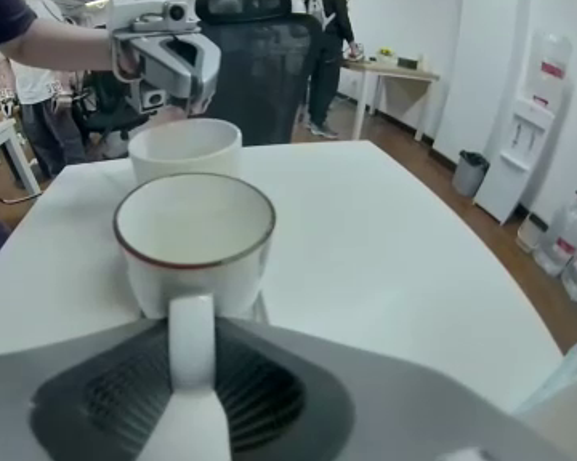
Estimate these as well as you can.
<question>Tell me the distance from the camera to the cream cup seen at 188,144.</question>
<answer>About 16.5 cm</answer>
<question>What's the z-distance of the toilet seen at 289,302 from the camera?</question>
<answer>Can't see any toilet</answer>
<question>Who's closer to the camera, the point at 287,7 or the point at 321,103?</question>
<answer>The point at 287,7</answer>
